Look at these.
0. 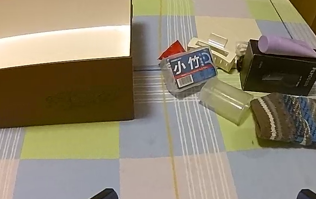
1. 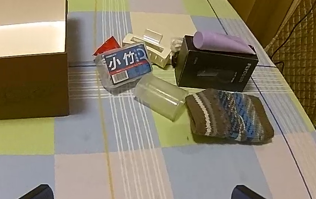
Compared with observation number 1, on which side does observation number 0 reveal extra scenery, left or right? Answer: Left.
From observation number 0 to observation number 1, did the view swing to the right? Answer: Yes.
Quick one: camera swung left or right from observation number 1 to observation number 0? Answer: Left.
